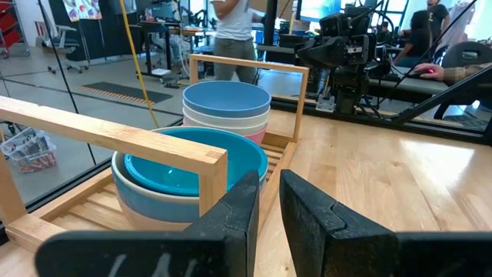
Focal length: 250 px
The blue bowl at [219, 98] sits on which side of the fingers, left or right? Reply in plain English.
Going by the photo, left.
left or right to line up w/ the white bowl at [227, 122]? Reply in plain English.
The answer is left.
Along the gripper's pointing direction, how far is the fingertip plane from the white bowl at [227, 122]? Reply in plain English.
26.2 cm or so.
Along the approach vector, what's the offset from the TCP to the blue bowl at [219, 98]? Reply in plain English.
About 37.0 cm along the axis.
